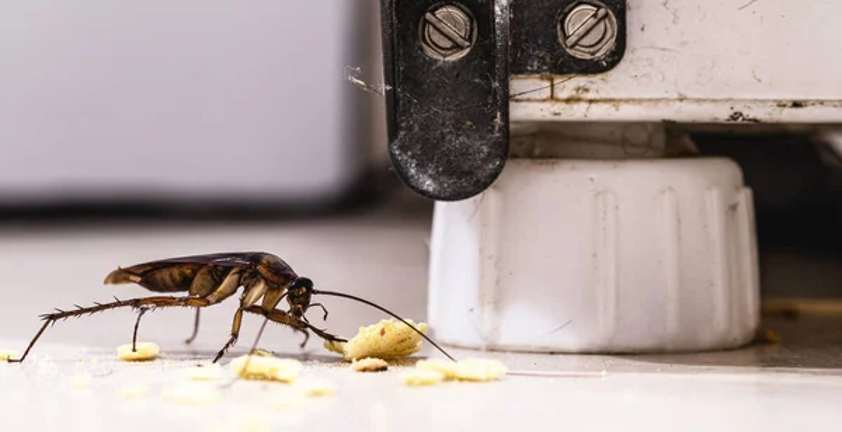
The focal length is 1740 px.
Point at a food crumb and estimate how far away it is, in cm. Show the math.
Position in the image: (382, 341)
Edge pixels: (326, 348), (425, 333)
Size in the image = √((425 - 326)² + (348 - 333)²) = 100 px
Actual size ≈ 1.5 cm
Depth = focal length × actual size / size in the image = 1740 × 1.5 / 100 = 26.1 cm
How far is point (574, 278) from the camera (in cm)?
26.3
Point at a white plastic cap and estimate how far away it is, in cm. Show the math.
Position in the image: (599, 260)
Edge pixels: (431, 268), (754, 248)
Size in the image = √((754 - 431)² + (268 - 248)²) = 324 px
Actual size ≈ 4.9 cm
Depth = focal length × actual size / size in the image = 1740 × 4.9 / 324 = 26.3 cm
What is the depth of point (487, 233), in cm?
26.7
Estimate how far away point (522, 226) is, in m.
0.265
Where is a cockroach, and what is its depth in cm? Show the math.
Position in the image: (219, 286)
Edge pixels: (42, 316), (451, 358)
Size in the image = √((451 - 42)² + (358 - 316)²) = 411 px
Actual size ≈ 6.4 cm
Depth = focal length × actual size / size in the image = 1740 × 6.4 / 411 = 27.1 cm
